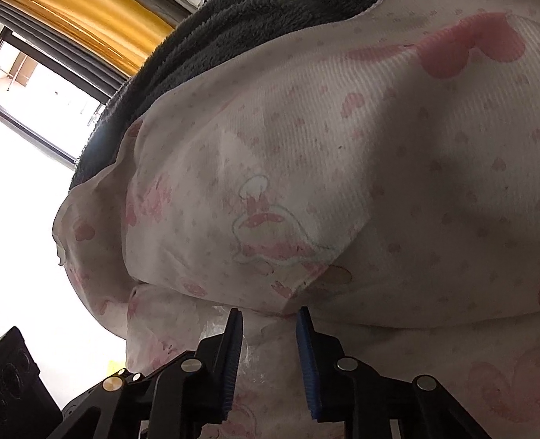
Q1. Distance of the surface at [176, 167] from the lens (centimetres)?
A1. about 15.1 cm

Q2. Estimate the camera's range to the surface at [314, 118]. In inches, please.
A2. about 3.2 in

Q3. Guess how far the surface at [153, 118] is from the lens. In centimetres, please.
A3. about 20.3 cm

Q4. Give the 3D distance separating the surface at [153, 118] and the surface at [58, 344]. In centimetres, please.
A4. about 122.4 cm

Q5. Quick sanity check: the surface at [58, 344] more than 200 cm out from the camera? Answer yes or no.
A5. no

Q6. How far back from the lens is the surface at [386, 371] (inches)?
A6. about 3.7 in

